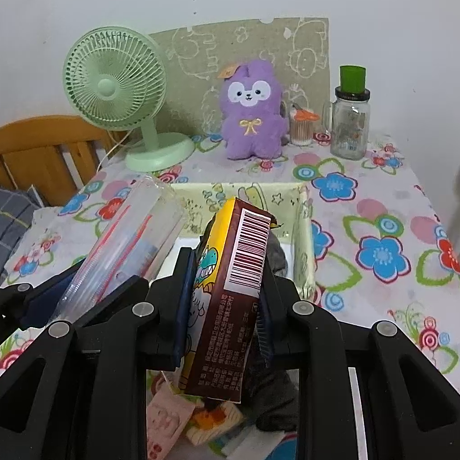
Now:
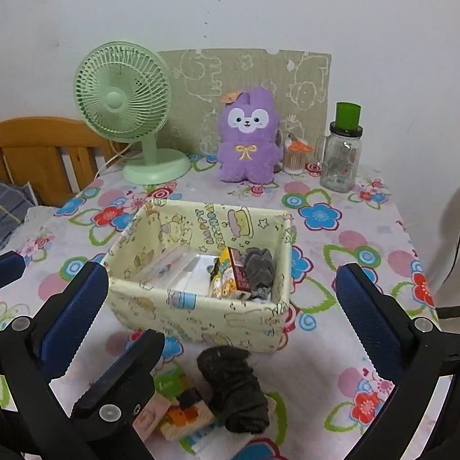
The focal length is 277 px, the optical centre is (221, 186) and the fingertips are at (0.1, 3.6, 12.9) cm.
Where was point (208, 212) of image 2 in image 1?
[217, 193]
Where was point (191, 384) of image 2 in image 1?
[216, 382]
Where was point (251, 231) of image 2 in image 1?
[265, 209]
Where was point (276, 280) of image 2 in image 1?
[297, 261]
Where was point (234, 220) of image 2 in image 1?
[246, 198]
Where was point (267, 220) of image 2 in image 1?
[281, 195]
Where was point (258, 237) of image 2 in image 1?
[272, 214]
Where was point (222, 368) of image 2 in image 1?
[248, 362]
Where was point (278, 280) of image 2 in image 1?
[299, 260]
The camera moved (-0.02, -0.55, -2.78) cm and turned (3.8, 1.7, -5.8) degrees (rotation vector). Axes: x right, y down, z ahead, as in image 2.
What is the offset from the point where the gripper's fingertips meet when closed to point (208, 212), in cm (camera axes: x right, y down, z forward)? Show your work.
Same point in image 1: (217, 193)
Lens distortion: small
Corrected for the turn = (217, 193) rotated by (-3.8, -1.7, 5.8) degrees = (207, 211)
Shift in x = 207 - 208 = -1 px, too small to triangulate
Depth: about 36.6 cm
Right of the camera = (x - centre x) * depth / focal length = (208 - 221) * 36.6 / 277 = -1.7 cm
Down from the camera = (y - centre y) * depth / focal length = (212 - 186) * 36.6 / 277 = 3.4 cm
Offset = (right, down, depth) - fingertips = (-1.7, 3.4, 36.6) - (0.1, 3.6, 12.9) = (-1.8, -0.2, 23.7) cm
Would the fingertips close on that exact spot? no
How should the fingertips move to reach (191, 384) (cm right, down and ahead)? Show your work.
Same point in image 1: (216, 382)
Lens distortion: too large to triangulate
Depth: about 22.0 cm
Right of the camera: about -3.0 cm
Down from the camera: about 19.5 cm
Offset = (right, down, depth) - fingertips = (-3.0, 19.5, 22.0) - (0.1, 3.6, 12.9) = (-3.1, 15.9, 9.1) cm
Would the fingertips close on that exact spot? no
